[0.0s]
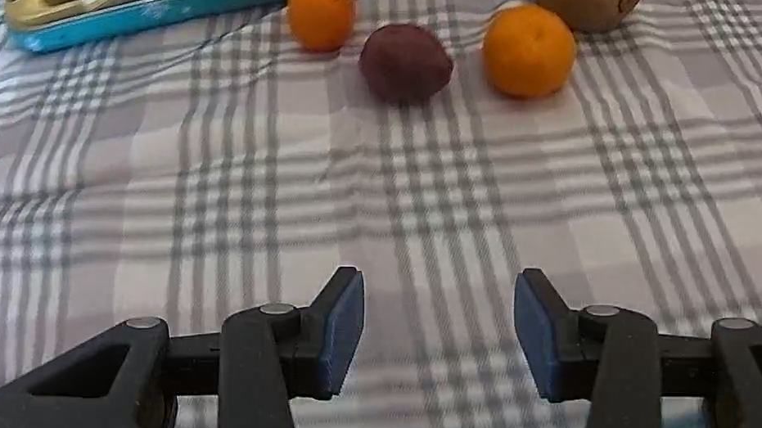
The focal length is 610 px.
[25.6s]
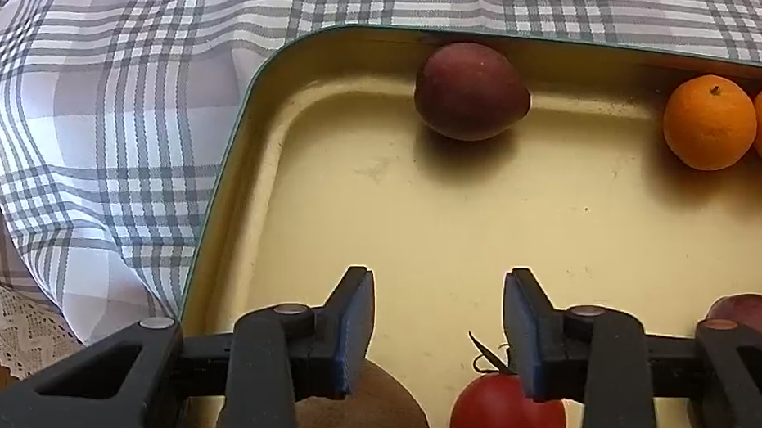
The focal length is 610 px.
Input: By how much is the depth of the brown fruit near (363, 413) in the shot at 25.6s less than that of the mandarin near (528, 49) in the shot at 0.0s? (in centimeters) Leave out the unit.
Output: 12.5
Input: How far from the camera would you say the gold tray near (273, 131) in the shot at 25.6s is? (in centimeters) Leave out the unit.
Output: 23.6
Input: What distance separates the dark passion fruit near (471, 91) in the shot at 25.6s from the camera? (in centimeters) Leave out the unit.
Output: 22.2
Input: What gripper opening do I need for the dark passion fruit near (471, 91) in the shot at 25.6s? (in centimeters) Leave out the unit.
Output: 3.9
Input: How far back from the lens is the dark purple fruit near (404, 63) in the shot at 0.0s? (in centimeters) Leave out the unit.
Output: 27.5
